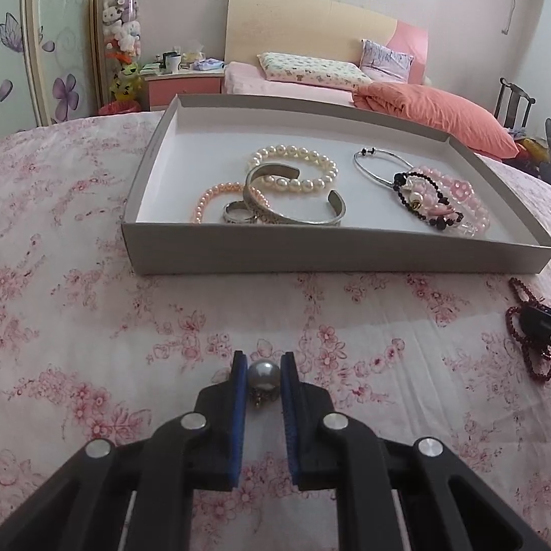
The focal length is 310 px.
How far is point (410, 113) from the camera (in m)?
0.93
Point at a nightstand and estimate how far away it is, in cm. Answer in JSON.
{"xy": [162, 88], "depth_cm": 148.3}
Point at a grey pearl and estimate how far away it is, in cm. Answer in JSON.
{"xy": [263, 373], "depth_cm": 11.9}
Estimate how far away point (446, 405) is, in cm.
12.4
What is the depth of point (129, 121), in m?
0.28
